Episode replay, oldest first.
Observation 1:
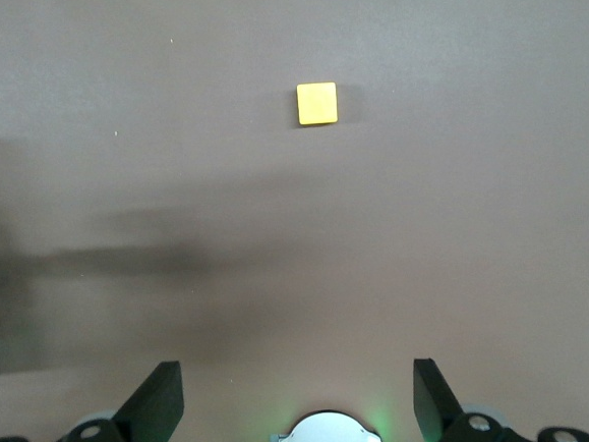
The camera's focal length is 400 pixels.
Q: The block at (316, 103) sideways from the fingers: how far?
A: right: 0.5 cm
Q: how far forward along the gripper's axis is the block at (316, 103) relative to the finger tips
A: 37.6 cm
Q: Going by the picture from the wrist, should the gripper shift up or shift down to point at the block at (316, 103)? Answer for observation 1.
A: up
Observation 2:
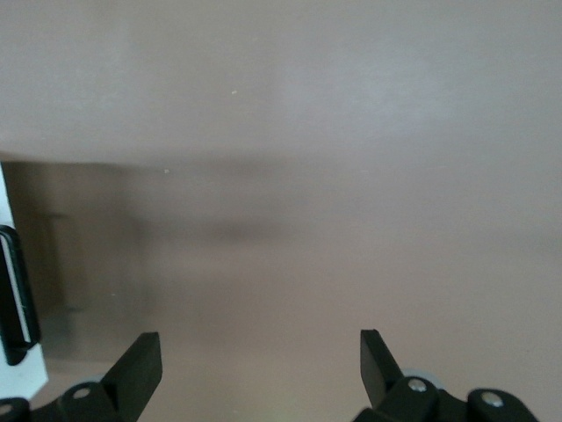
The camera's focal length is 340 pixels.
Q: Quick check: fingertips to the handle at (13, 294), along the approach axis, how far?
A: 23.9 cm
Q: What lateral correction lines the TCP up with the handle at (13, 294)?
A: left: 31.2 cm
